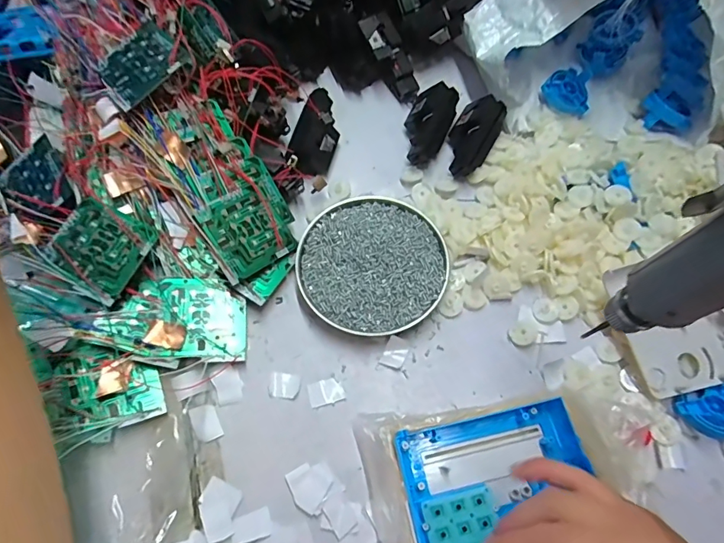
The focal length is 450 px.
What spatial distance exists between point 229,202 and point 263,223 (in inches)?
1.36

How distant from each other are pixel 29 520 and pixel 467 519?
0.253 metres

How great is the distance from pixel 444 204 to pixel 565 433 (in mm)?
235

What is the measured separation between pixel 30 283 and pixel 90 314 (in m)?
0.048

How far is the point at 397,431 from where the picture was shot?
34.2 cm

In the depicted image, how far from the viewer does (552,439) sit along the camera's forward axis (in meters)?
0.340

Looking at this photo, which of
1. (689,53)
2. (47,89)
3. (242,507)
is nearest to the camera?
(242,507)

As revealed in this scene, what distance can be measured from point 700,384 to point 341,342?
12.08 inches

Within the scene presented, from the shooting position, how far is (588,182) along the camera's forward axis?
17.44 inches

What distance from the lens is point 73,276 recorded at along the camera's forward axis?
14.75 inches

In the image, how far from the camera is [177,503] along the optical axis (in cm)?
33.8

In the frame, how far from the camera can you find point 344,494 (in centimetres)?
35.4

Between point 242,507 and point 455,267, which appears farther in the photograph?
point 455,267

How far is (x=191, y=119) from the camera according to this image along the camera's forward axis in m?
0.409

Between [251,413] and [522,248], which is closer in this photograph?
[251,413]

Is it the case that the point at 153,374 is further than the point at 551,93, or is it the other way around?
the point at 551,93

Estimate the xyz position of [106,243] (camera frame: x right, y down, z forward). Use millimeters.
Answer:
(-216, -24, 386)

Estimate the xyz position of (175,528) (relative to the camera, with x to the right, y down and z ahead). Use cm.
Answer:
(-13.6, 18.7, 33.1)

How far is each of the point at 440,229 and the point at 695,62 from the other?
32.1 cm

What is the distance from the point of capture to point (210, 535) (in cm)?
33.5

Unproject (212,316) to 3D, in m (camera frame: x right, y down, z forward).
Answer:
(-0.130, 0.039, 0.395)

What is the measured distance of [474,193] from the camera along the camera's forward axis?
472mm

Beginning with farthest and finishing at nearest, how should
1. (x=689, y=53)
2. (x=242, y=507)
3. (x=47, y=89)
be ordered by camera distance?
(x=689, y=53) → (x=47, y=89) → (x=242, y=507)
